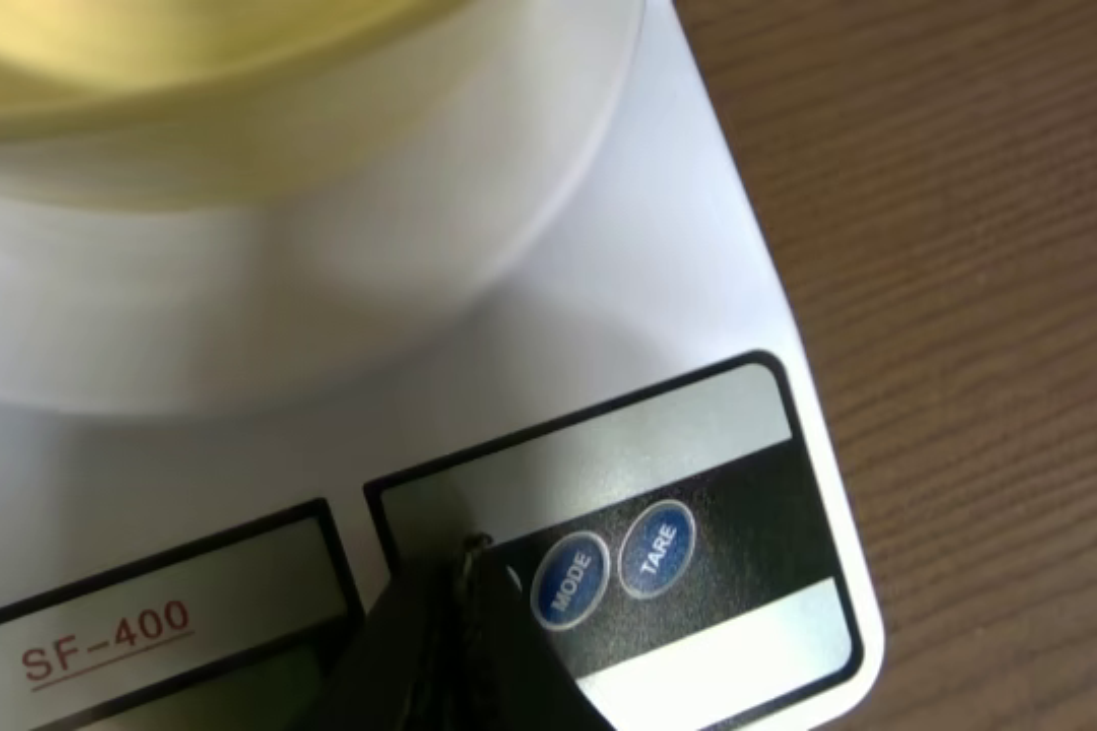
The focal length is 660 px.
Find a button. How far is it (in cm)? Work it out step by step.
Pixel: (659, 549)
Opposite edges: (624, 581), (692, 514)
Span in the image = √((692 − 624)² + (581 − 514)²) = 95 px
Real span ≈ 1.5 cm
Distance from the camera = focal length × real span / span in the image = 660 × 1.5 / 95 = 10.4 cm
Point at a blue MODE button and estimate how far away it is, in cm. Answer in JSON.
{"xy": [571, 581], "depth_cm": 9.9}
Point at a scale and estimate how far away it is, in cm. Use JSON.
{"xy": [705, 224], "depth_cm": 10.5}
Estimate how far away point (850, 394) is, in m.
0.128
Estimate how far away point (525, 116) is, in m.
0.096
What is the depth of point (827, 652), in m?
0.105
